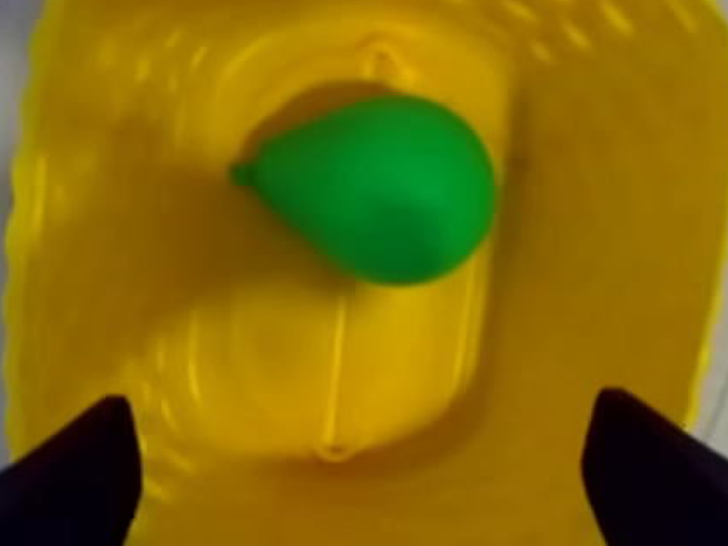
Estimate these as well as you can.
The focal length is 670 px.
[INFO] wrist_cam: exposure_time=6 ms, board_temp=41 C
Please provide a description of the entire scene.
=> The photo looks down into a yellow container with a shiny inner surface. A smooth green object, rounded at one end and tapering to a small knob at the other, lies inside it. Two dark gripper fingers are visible at the lower corners of the image.
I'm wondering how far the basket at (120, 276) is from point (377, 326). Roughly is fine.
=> 0.11 meters
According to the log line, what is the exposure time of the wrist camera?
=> The exposure time is 6 ms.
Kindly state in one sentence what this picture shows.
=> The picture shows a green, balloon-like object lying inside a yellow container, viewed from above between two dark gripper fingers.
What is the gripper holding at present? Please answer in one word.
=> Nothing
